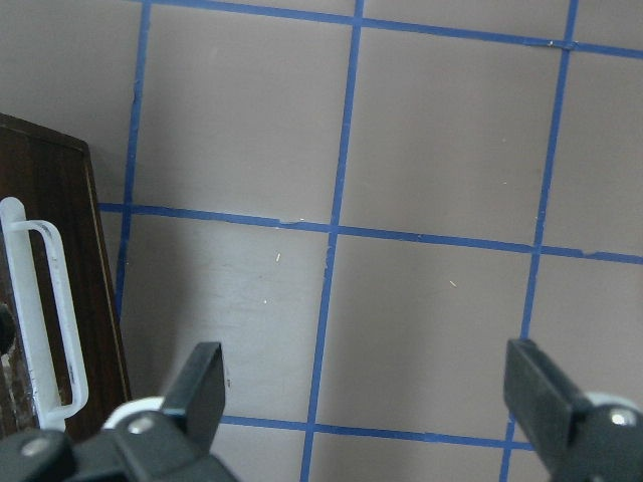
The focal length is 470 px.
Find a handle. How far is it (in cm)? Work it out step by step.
Location: (52, 414)
Endpoints: (29, 221), (65, 418)
Span in the image = sqrt((65 - 29)^2 + (418 - 221)^2) = 200 px
Real span ≈ 16.2 cm
Depth = focal length * real span / span in the image = 470 * 16.2 / 200 = 38.1 cm
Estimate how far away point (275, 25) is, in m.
0.524
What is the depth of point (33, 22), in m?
0.516
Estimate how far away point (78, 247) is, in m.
0.476
